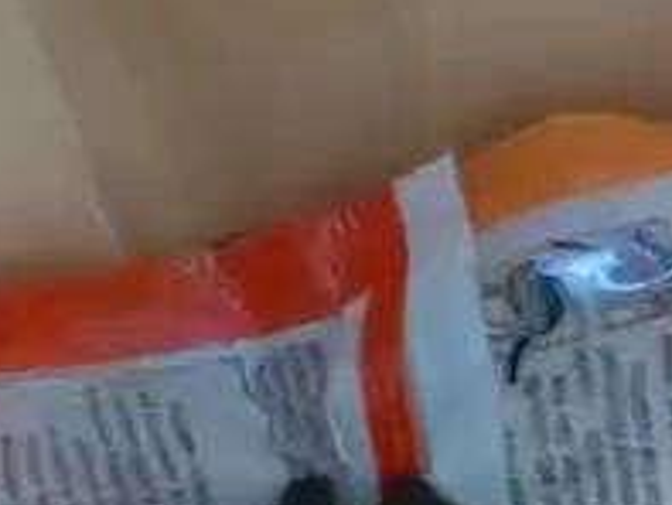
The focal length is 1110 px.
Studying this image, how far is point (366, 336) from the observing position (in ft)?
0.36

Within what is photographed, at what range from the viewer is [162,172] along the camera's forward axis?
12.1cm

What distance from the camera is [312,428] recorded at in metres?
0.11

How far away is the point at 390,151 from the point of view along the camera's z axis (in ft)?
0.41

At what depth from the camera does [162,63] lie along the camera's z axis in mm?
115

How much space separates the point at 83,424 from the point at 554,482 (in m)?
0.05

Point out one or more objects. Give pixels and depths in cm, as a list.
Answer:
- orange Maruchan noodle packet (550, 394): 10.9 cm

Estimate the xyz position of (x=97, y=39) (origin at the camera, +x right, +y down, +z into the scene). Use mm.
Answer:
(-24, -21, 113)

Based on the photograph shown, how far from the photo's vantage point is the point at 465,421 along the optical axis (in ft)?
0.36

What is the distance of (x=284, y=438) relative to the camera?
0.11 meters

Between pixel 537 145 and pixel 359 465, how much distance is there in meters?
0.04

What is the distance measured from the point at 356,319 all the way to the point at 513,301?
1.5 cm

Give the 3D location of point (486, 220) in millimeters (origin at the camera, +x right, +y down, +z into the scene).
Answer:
(14, -3, 108)

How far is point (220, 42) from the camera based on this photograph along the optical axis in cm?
11.5
